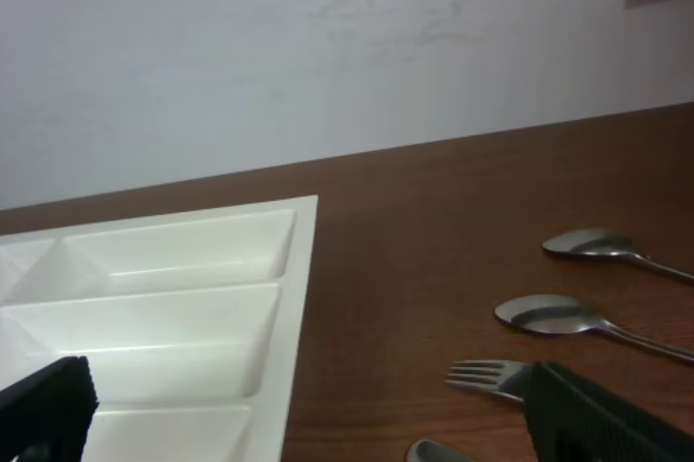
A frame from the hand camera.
The silver handle at (x=689, y=356) lies roughly 28.7 centimeters from the fingertips.
The forward distance from the fingertips along the tool axis to the fork at (x=496, y=377) is 13.8 centimeters.
Looking down the gripper's axis, the fingertips are behind the metal spoon at (x=555, y=314) by 18.1 centimeters.
Relative to the jaws, the side-to-side position of the fork at (x=496, y=377) is 11.6 centimeters to the right.
Measured against the claw, the metal spoon at (x=555, y=314) lies right.
